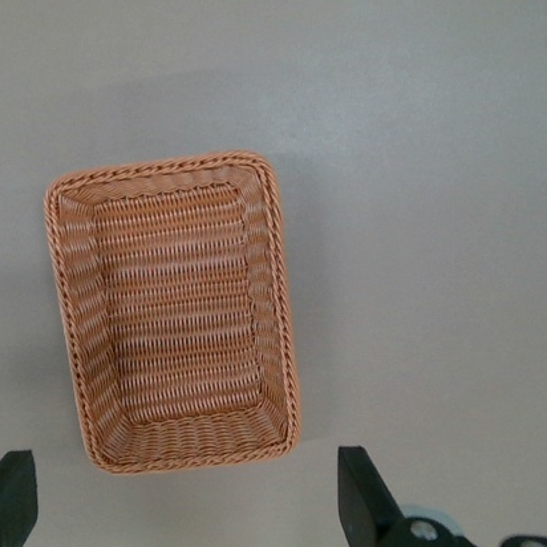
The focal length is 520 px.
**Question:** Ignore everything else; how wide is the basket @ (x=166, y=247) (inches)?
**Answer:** Somewhere near 9.5 inches.

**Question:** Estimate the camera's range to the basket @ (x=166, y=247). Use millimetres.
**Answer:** Around 597 millimetres.

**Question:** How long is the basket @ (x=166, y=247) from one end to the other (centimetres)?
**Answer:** Around 34.1 centimetres long.

